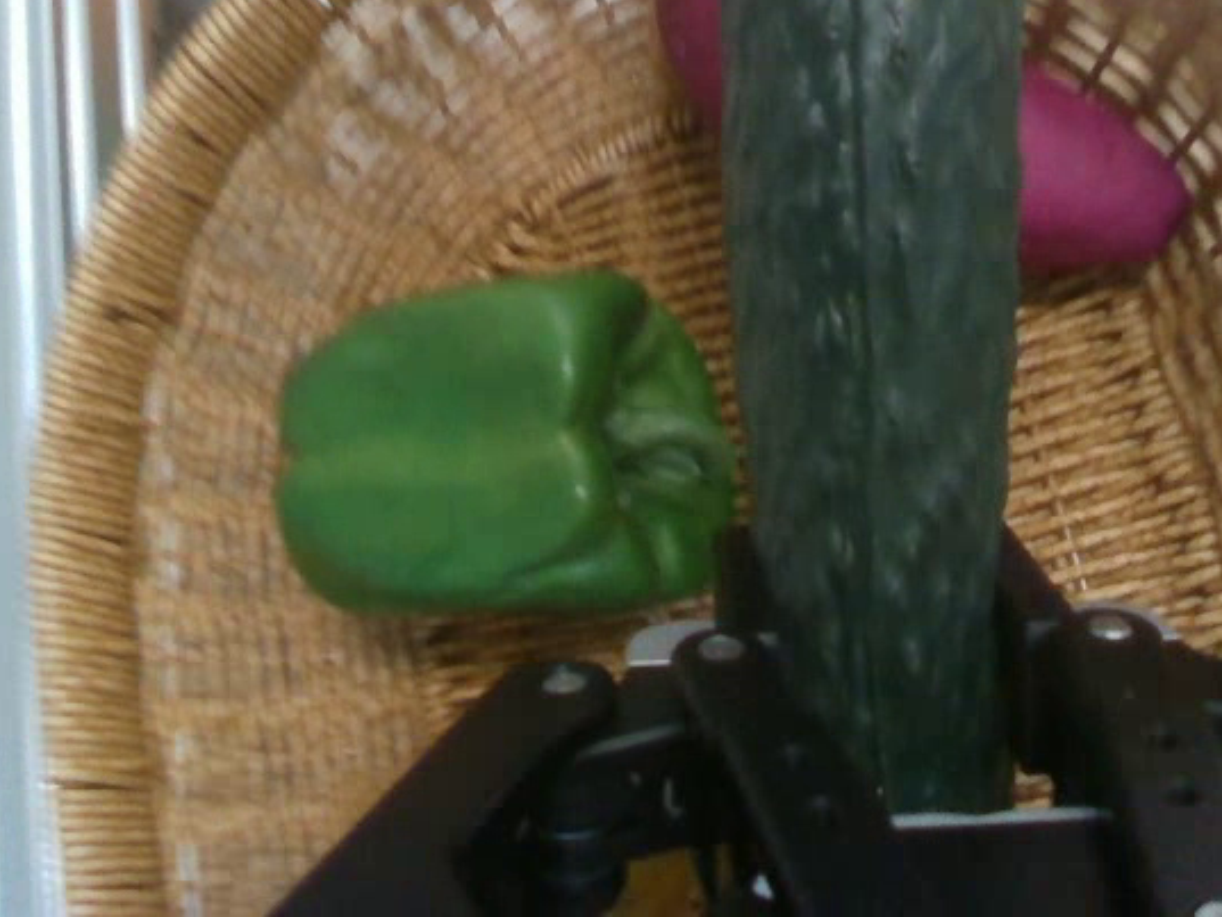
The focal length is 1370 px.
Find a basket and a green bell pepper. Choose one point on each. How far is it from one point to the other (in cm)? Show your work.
Basket: pixel (422, 98), depth ≈ 31.3 cm
Green bell pepper: pixel (508, 444), depth ≈ 24.2 cm
Difference across the image ≈ 7.9 cm
Depth difference = 31.3 - 24.2 = 7.1 cm
Distance = sqrt(difference across the image^2 + depth difference^2) = sqrt(7.9^2 + 7.1^2) = 10.6 cm
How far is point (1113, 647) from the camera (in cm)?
13.0
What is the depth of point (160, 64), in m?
0.536
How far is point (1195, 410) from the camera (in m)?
0.255
